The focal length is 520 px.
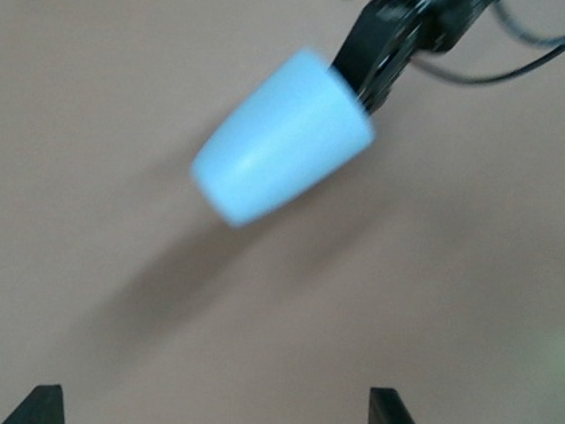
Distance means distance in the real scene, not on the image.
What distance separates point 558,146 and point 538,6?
21.3 centimetres

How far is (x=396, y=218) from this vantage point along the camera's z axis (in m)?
0.698

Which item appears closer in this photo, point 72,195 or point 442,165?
point 72,195

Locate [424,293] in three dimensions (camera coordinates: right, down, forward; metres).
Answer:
(0.186, 0.108, 0.695)

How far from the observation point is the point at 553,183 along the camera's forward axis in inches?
30.63

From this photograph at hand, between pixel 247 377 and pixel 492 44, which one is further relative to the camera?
pixel 492 44

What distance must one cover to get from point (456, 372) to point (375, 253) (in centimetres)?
19.1

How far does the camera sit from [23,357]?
0.547 meters

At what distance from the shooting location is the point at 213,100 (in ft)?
2.139

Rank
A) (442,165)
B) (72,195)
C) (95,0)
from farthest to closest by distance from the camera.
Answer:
(442,165) > (95,0) > (72,195)

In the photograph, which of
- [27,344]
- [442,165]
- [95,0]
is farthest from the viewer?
[442,165]

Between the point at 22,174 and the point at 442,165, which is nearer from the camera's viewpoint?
the point at 22,174

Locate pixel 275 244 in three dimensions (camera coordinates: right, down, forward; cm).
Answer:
(-0.9, 4.0, 64.7)

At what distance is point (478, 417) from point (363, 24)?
568 millimetres

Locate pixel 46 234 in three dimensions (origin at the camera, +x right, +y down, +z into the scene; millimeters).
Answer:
(-270, 26, 573)

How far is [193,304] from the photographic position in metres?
0.609

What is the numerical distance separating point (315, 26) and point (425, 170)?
0.807ft

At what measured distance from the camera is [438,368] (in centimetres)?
68.5

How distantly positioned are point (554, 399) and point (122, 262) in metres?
0.612

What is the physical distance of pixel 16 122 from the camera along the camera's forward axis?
58.1 centimetres

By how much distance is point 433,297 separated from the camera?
0.698m

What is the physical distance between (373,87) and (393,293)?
1.262ft

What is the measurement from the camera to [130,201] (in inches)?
23.80
